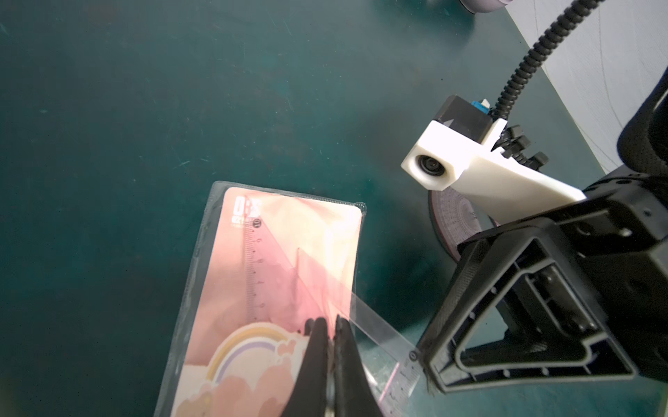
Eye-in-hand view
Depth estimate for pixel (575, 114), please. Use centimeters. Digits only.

47

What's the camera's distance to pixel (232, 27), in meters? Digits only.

0.17

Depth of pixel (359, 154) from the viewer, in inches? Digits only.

7

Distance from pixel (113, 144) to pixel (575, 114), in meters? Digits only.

0.71

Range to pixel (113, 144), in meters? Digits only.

0.11

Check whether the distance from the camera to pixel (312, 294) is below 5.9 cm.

no

